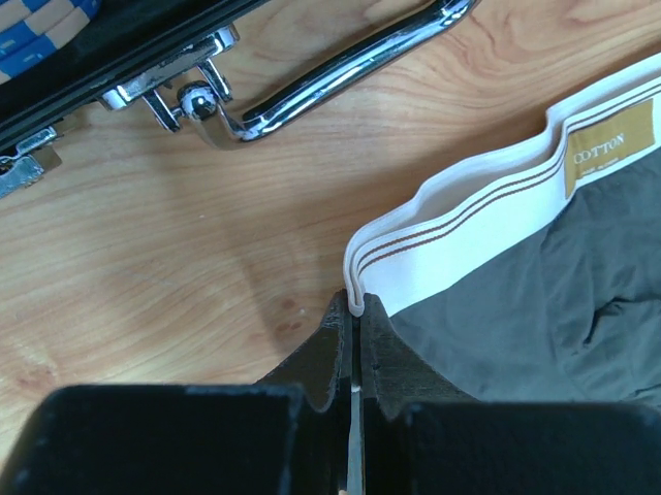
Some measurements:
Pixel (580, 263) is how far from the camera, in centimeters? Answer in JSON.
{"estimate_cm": 22.0}
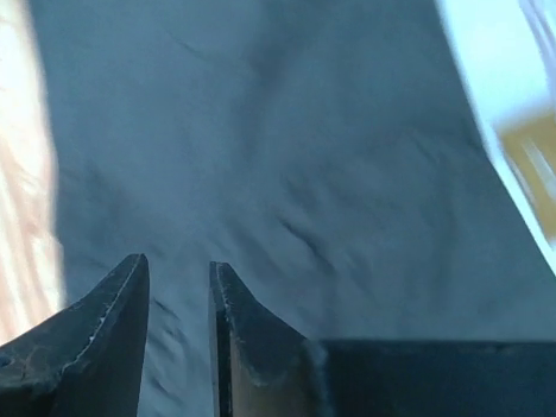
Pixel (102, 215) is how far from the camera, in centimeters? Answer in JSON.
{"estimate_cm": 23.7}
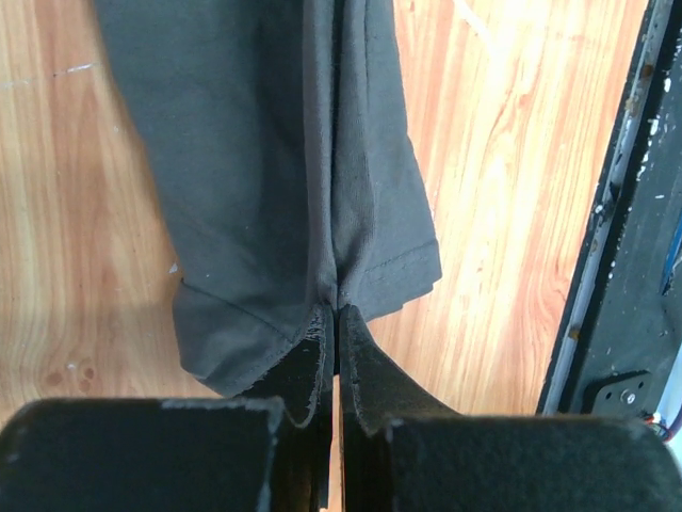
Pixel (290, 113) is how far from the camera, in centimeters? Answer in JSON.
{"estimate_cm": 16.7}
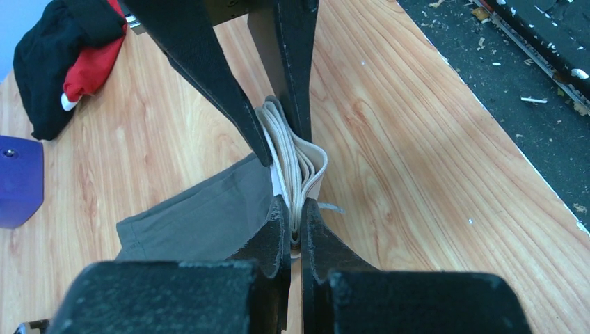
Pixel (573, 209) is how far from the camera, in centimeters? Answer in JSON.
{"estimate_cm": 15.0}
